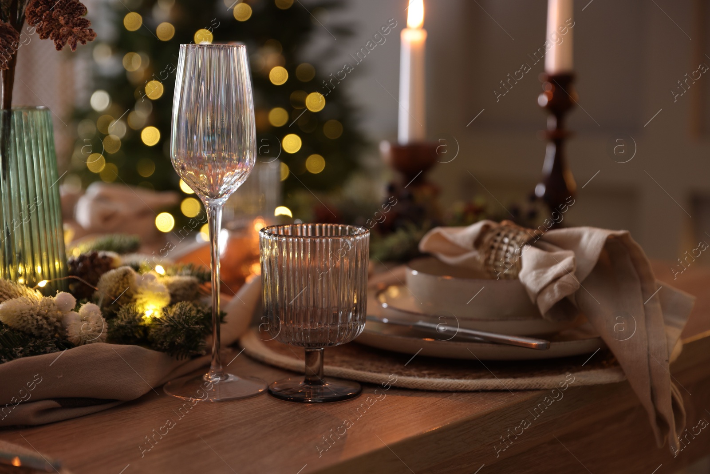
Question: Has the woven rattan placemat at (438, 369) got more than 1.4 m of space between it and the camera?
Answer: no

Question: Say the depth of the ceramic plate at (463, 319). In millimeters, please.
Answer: Close to 954 mm.

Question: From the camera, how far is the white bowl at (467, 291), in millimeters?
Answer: 966 mm or so.

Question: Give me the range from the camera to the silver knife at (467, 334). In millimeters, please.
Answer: About 942 mm from the camera.

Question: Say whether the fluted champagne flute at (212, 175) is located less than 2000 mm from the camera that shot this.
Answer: yes

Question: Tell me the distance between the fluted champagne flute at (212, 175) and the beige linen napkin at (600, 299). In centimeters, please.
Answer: Looks like 36.5 cm.

